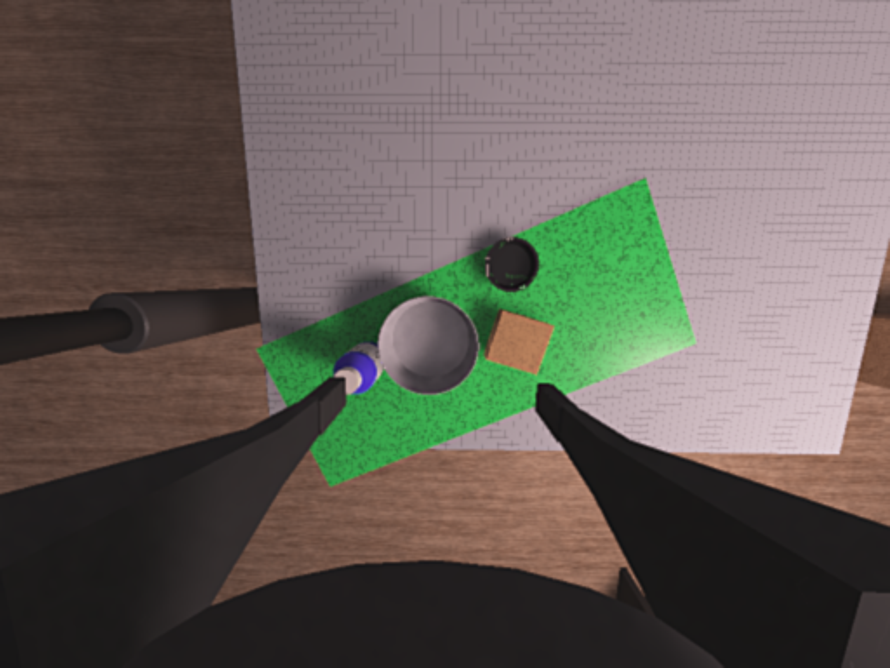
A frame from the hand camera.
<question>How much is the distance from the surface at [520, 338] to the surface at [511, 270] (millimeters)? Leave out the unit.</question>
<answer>97</answer>
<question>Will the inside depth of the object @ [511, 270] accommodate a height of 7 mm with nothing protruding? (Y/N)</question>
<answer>Y</answer>
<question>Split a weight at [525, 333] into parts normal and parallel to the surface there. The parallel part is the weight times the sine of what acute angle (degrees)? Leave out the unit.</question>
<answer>0</answer>
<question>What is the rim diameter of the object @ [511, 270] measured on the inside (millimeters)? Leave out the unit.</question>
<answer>66</answer>
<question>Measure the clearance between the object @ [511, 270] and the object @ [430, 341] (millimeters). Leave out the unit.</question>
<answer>55</answer>
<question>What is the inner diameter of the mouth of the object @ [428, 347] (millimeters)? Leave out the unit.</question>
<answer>131</answer>
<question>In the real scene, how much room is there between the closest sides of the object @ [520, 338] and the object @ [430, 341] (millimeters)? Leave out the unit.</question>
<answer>17</answer>
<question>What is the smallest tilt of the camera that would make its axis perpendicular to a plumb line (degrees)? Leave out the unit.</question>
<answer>80</answer>
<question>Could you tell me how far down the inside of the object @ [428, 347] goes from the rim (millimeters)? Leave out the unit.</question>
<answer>52</answer>
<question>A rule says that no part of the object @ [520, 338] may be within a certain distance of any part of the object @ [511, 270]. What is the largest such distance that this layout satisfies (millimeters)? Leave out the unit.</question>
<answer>25</answer>
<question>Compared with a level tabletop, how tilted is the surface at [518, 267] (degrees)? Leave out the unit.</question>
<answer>1</answer>
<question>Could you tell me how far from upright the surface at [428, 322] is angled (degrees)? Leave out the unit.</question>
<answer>90</answer>
